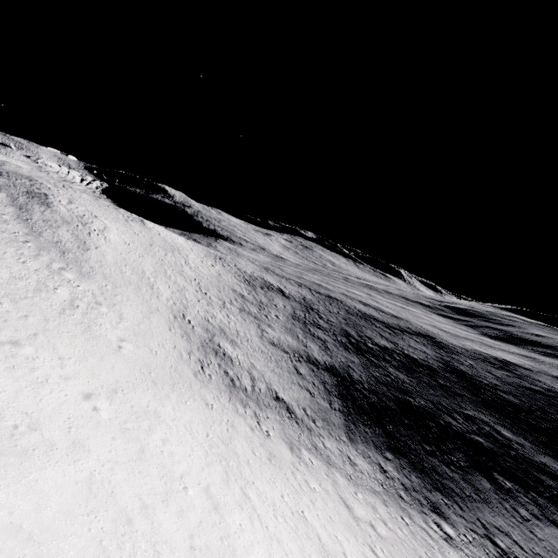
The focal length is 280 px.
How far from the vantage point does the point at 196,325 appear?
35.4 metres

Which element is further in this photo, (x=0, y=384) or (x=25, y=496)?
(x=0, y=384)

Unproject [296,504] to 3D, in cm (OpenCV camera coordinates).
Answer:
(117, 1481, 1833)

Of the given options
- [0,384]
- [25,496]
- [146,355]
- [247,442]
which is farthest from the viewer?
[146,355]

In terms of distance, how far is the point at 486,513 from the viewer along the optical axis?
2639 cm

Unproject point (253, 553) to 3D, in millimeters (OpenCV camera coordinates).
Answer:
(-1115, 11886, 12094)

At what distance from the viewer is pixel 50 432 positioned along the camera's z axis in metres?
11.4

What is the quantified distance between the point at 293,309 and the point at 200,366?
35.5 m

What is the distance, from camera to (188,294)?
41750 millimetres

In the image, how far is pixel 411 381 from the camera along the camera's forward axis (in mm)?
48281

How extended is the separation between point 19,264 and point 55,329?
8.16m

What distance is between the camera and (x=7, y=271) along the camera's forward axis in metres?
20.9

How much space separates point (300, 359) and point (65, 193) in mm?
43845

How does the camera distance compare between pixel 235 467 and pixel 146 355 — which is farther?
pixel 146 355

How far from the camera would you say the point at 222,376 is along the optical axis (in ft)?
98.0

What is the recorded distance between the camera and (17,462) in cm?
923

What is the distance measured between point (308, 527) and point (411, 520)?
12.8 metres

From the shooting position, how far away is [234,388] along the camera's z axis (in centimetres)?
2933

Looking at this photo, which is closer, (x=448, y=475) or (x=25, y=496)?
(x=25, y=496)

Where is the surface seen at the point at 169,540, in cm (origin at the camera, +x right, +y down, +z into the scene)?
(-393, 942, 1003)

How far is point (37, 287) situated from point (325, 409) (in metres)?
32.0

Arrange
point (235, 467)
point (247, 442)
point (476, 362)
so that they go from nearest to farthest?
point (235, 467) < point (247, 442) < point (476, 362)

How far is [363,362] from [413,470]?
2089 cm
